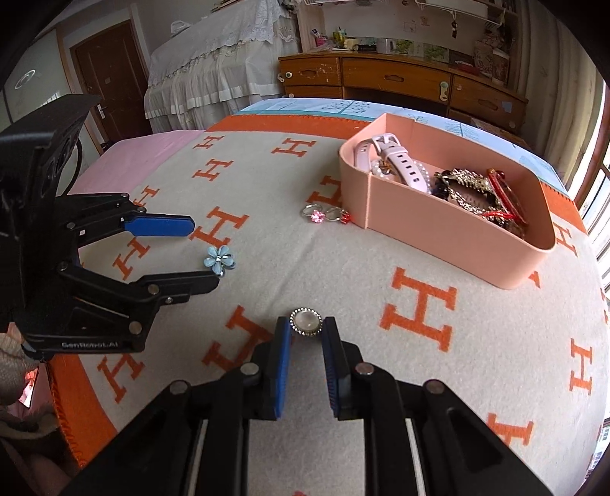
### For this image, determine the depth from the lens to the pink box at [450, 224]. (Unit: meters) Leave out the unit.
0.12

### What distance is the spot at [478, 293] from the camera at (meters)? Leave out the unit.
0.12

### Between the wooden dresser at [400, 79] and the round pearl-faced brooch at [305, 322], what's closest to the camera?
round pearl-faced brooch

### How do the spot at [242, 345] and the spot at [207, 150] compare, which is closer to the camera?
spot at [242, 345]

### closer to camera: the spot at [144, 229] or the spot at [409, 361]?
spot at [409, 361]

